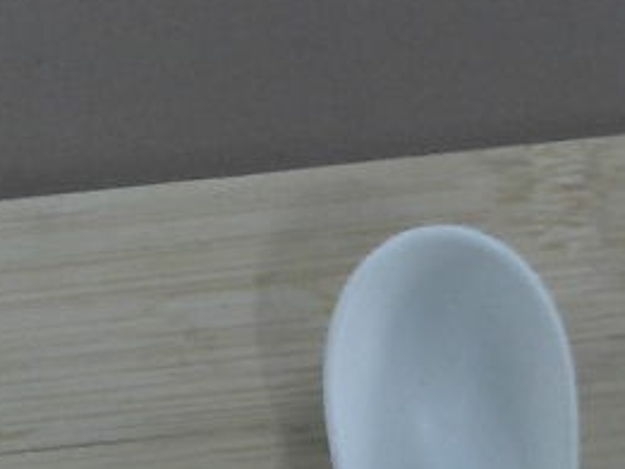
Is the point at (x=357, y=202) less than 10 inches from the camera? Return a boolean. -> true
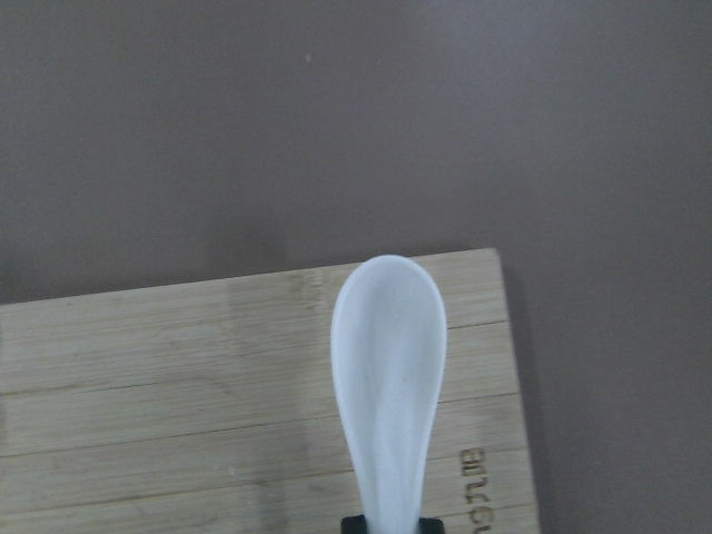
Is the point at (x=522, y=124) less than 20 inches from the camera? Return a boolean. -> true
